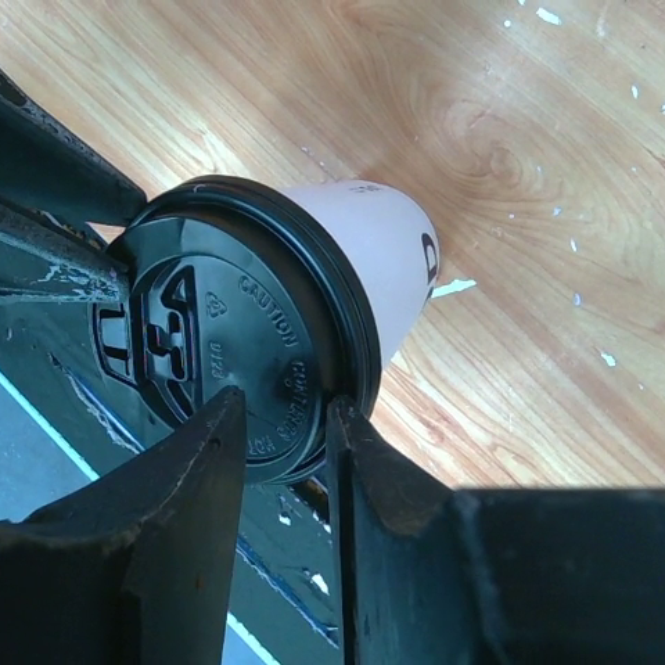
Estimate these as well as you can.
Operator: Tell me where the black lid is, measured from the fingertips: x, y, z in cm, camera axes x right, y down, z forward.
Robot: (-1.0, -2.1, -0.2)
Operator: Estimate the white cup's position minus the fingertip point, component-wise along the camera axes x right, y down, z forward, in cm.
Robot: (2.5, -5.4, 3.8)
